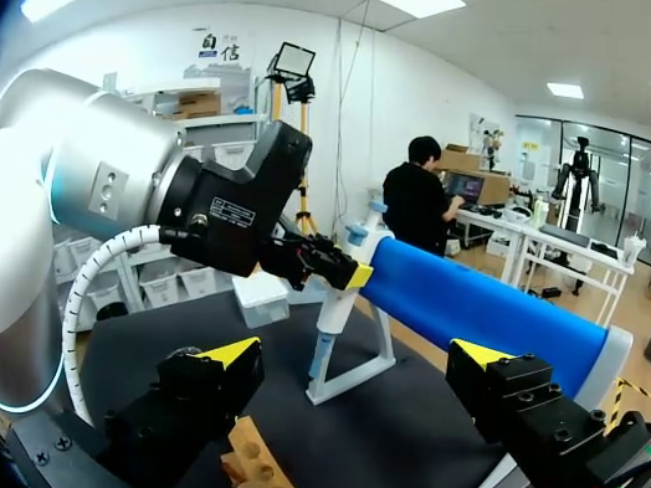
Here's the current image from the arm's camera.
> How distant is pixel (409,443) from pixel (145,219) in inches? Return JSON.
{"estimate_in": 15.1}
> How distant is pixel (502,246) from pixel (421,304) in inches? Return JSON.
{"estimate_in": 124.8}
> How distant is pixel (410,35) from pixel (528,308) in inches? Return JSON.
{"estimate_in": 133.7}
